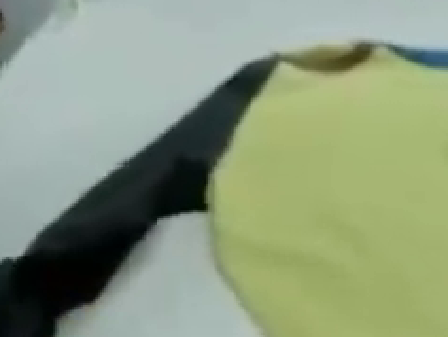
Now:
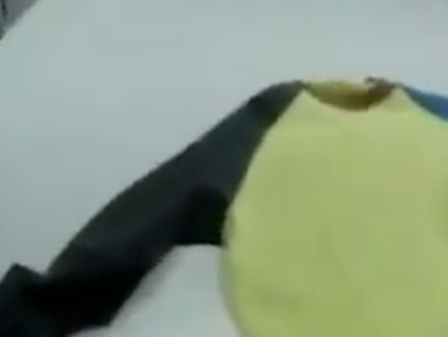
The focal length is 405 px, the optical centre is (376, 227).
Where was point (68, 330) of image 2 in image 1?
[55, 313]
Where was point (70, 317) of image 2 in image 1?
[56, 300]
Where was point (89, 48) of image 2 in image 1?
[76, 70]
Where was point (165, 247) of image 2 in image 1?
[149, 219]
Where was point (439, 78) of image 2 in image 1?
[425, 36]
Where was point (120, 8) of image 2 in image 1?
[102, 33]
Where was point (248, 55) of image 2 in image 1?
[229, 46]
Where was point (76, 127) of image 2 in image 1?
[67, 137]
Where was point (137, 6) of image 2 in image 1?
[118, 28]
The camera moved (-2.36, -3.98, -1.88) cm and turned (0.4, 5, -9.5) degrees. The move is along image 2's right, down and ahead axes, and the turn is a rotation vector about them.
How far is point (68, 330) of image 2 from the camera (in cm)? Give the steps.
Match in image 1: (55, 313)
Lens distortion: too large to triangulate
Depth by eye ≈ 17.0 cm
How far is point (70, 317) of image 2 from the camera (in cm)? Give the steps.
Match in image 1: (56, 300)
Lens distortion: too large to triangulate
Depth by eye ≈ 16.7 cm
